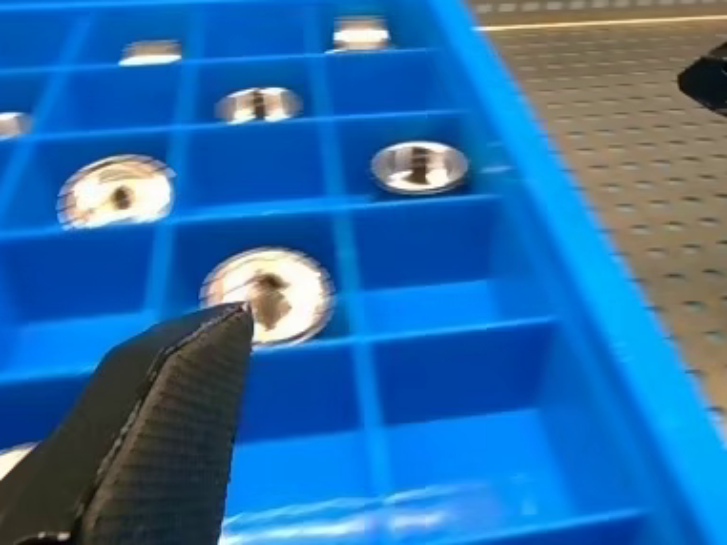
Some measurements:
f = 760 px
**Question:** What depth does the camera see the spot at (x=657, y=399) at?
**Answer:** Maybe 153 millimeters.

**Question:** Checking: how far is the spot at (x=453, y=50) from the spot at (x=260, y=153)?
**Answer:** It's about 84 millimeters.

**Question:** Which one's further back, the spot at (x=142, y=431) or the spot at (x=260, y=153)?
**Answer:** My answer is the spot at (x=260, y=153).

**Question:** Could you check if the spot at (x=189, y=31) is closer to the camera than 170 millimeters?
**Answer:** No

